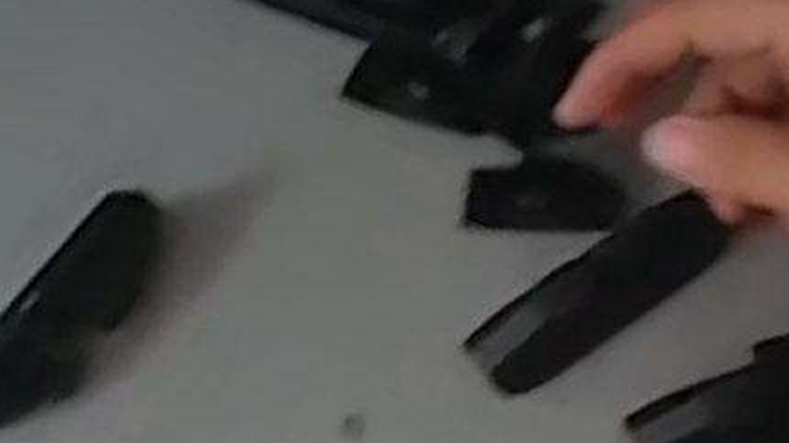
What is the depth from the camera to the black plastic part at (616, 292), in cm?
36.7
